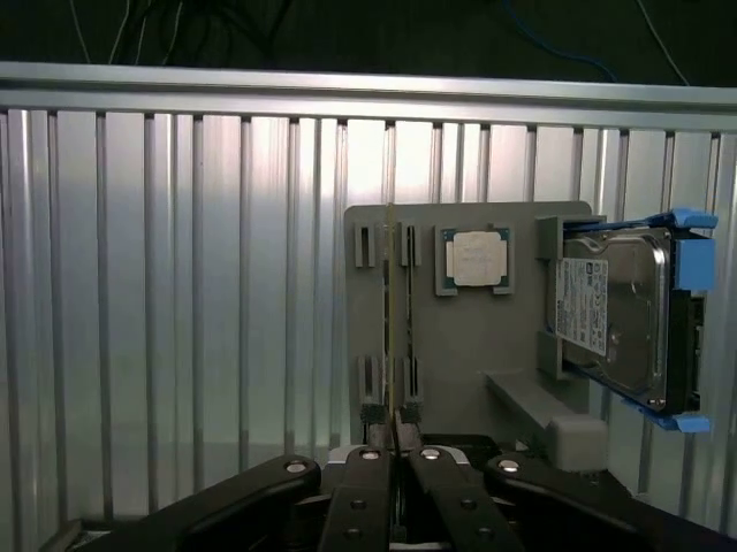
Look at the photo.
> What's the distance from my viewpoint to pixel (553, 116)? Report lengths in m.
~0.378 m
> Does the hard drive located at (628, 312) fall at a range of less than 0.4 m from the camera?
yep
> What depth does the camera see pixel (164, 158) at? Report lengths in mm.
~375 mm
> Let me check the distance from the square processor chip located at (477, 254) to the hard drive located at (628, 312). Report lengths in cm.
~12.6 cm
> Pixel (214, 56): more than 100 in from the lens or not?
nope
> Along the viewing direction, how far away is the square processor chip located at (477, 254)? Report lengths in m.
~0.363 m
